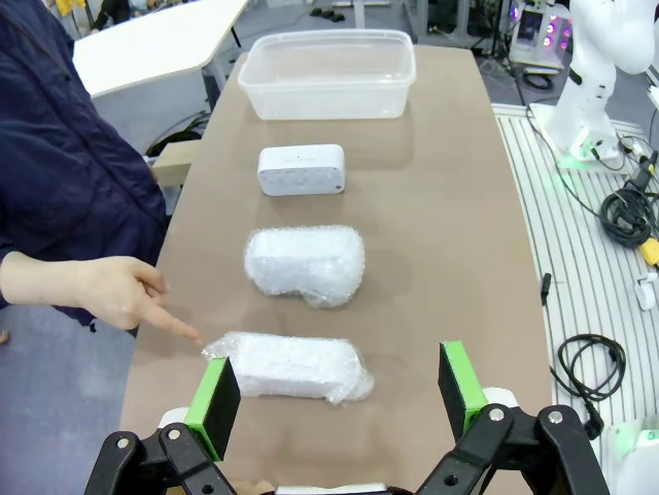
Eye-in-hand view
Query: How far from the camera would you say the bare white clock near (300,170) is? Tell me briefly.
Result: Close to 556 mm.
Query: Point (92,71) or point (472,328), farther from camera? Tell me briefly.
Result: Farther: point (92,71)
Query: What's the depth to point (211,69)? Tell me briefly.
Result: The depth is 1178 mm.
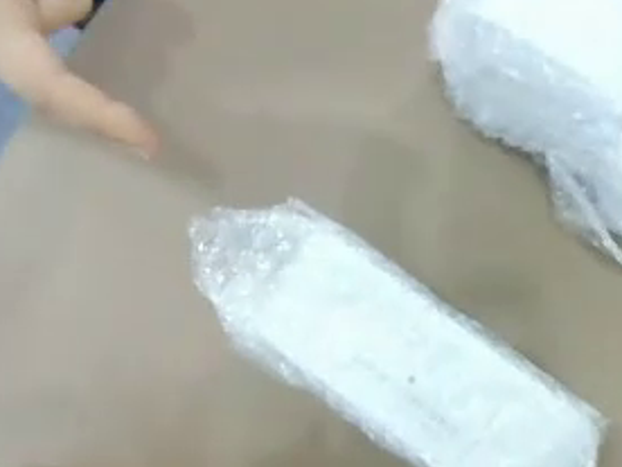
Query: How far from the camera would you say point (490,407) is? Tell me briefly.
Result: Close to 283 mm.
Query: Point (501,134) or point (68,427), farther from camera? Tell me briefly.
Result: Farther: point (68,427)
Query: What's the depth to point (230,416)? Tell me briefly.
Result: The depth is 383 mm.
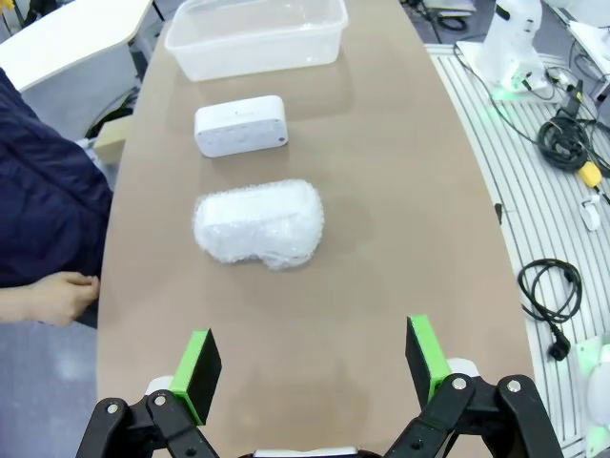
Query: How far from the camera would you say point (494,77) is? Tell me briefly.
Result: Close to 735 mm.
Query: Point (276,206) or the bare white clock near (241,125), farther from camera? Tell me briefly.
Result: Farther: the bare white clock near (241,125)
Query: What's the depth to the bubble-wrapped clock near (258,222)? Tell me briefly.
Result: The depth is 389 mm.
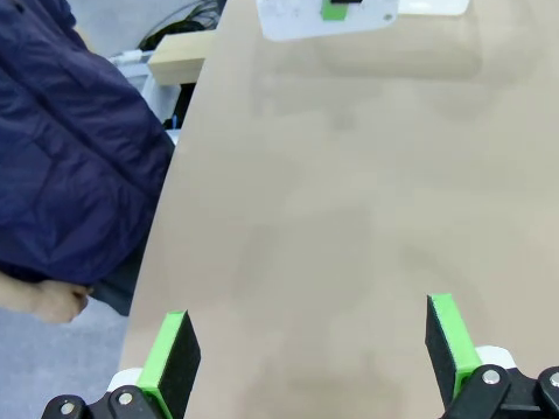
Query: How far from the camera would you say point (37,293) is? Tell me briefly.
Result: Close to 556 mm.
Query: The clock near (300,12) or point (358,288), farther from camera? Tell me briefly.
Result: Farther: point (358,288)
Query: What's the depth to point (275,204)? Tell me briefly.
Result: The depth is 509 mm.
